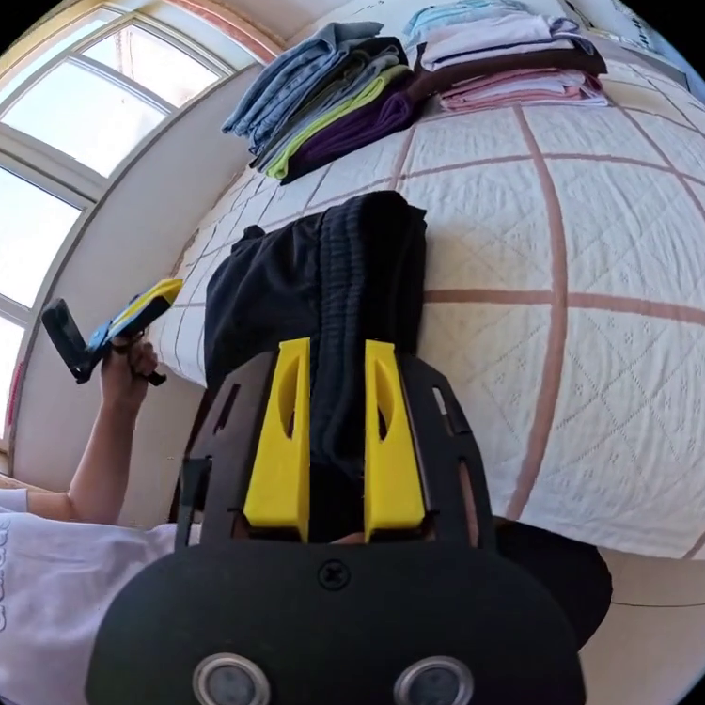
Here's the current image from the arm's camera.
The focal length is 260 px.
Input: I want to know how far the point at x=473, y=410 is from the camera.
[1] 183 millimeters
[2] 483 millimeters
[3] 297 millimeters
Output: [1]
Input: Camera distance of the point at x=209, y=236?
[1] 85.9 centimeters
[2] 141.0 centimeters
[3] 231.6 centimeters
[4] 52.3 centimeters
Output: [1]
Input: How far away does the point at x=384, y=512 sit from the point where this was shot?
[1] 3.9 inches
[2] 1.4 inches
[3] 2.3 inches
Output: [3]
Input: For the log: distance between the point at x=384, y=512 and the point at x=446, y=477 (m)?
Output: 0.021 meters
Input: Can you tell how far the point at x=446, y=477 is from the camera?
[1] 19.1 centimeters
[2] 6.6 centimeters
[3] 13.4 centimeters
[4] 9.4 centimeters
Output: [2]
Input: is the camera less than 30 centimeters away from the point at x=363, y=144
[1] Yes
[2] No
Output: [2]
